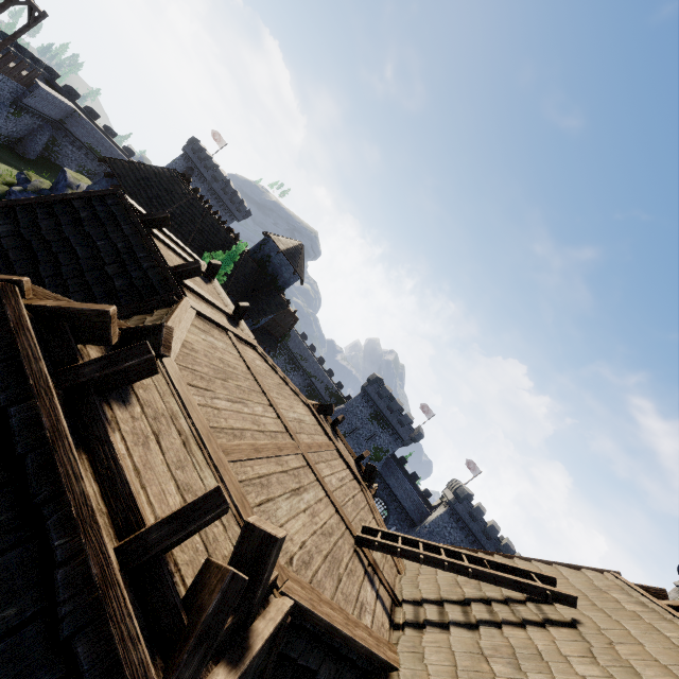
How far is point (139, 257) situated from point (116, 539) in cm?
534

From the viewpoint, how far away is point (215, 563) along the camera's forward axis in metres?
2.00

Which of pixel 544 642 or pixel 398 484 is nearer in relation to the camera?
pixel 544 642

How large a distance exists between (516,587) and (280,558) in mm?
3569

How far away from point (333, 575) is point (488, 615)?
96.0 inches

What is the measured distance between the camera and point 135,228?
6.34m

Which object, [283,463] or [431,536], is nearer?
[283,463]

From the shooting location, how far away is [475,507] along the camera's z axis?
44688 mm

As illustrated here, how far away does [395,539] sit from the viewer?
571 cm

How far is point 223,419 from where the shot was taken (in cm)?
417

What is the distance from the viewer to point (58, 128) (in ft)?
141

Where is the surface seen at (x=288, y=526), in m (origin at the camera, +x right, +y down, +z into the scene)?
(-0.58, 2.09, 3.80)

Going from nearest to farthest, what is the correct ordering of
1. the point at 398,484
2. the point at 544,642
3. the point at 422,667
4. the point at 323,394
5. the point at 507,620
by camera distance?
1. the point at 422,667
2. the point at 544,642
3. the point at 507,620
4. the point at 398,484
5. the point at 323,394

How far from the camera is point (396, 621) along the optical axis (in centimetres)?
465

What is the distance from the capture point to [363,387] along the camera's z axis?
173 feet

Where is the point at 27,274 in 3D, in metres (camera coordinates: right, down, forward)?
(-4.81, -1.00, 5.23)

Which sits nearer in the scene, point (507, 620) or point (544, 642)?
point (544, 642)

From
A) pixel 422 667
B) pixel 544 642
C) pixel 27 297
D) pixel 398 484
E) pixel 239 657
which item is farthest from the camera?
pixel 398 484

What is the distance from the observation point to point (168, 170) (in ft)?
77.2

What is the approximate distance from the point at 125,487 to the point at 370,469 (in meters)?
7.69

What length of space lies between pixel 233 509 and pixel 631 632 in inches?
199

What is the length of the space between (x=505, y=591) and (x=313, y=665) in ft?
12.5

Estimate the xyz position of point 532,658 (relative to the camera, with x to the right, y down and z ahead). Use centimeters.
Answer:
(212, 351, 374)
